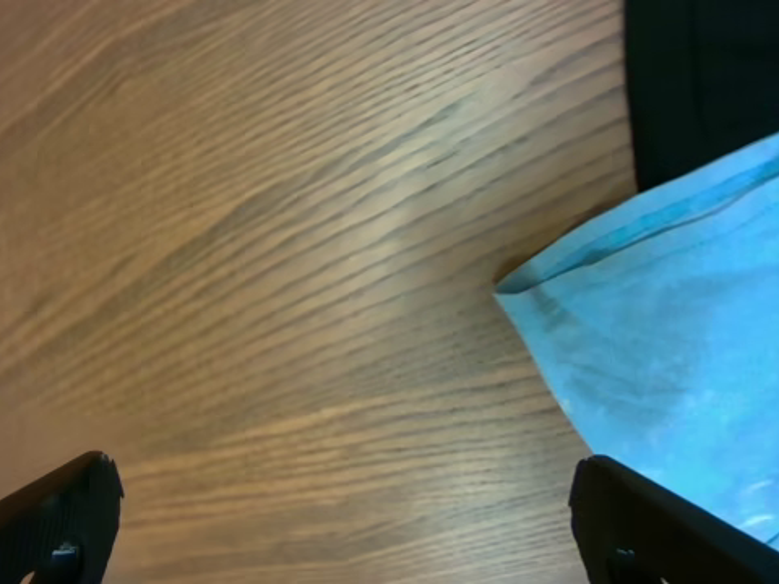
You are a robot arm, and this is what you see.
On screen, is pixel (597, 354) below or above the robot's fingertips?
above
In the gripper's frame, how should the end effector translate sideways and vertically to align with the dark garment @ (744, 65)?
14.9 cm to the right; 6.6 cm up
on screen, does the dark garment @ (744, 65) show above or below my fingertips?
above
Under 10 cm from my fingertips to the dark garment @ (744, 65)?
no
